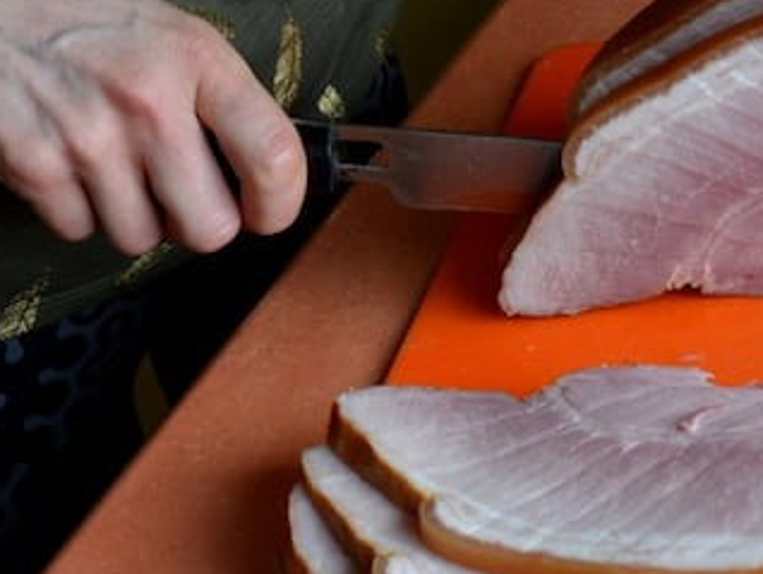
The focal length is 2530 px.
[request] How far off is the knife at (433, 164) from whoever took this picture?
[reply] 79.6 cm
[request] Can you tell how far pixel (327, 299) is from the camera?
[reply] 81.1 cm
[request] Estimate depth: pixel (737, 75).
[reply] 75.6 cm
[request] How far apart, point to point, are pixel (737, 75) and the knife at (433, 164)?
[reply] 10.4 cm
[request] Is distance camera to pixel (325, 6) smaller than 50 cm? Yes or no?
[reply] no
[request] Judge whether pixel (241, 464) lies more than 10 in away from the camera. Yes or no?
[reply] yes
